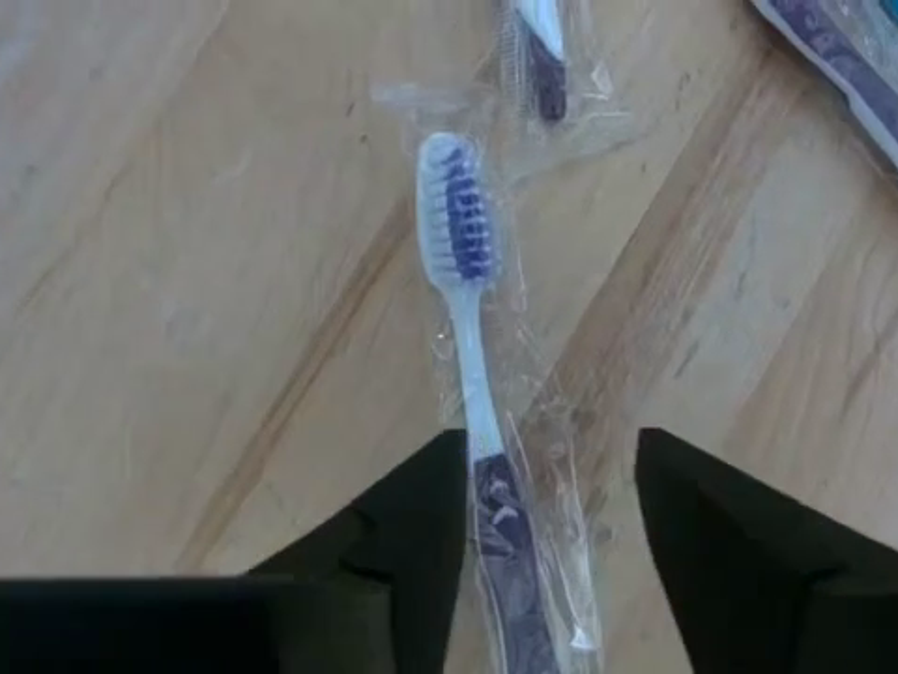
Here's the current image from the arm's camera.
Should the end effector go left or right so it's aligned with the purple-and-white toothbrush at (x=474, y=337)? left
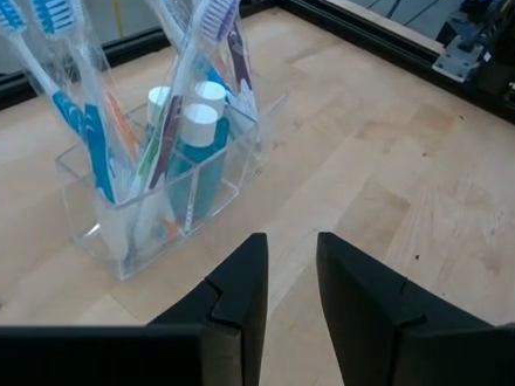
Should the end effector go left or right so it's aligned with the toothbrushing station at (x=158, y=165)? left
